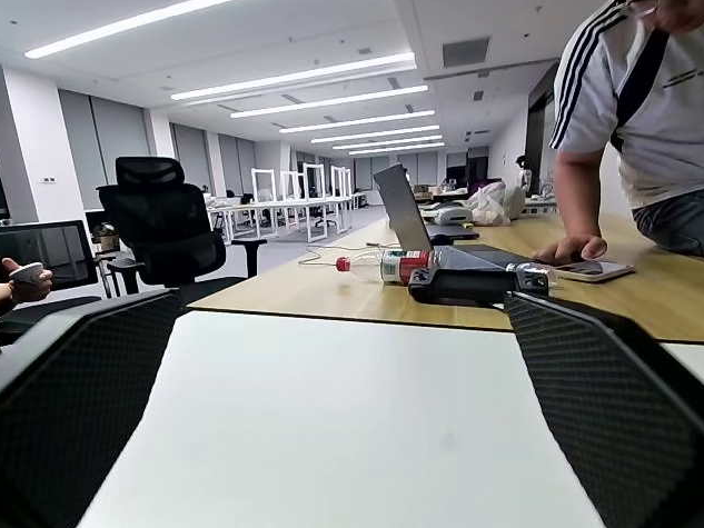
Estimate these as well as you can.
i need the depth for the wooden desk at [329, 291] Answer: 25.8 inches.
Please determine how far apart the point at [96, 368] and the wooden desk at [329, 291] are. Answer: 23.4 inches.
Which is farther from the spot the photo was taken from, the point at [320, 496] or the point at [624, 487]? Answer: The point at [320, 496].
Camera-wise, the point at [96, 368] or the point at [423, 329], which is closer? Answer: The point at [96, 368].
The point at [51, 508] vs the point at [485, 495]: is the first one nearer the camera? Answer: Yes.
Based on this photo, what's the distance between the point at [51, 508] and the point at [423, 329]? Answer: 17.1 inches.
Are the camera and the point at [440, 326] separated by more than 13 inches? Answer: Yes.
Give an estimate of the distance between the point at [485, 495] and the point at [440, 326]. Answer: 10.7 inches.
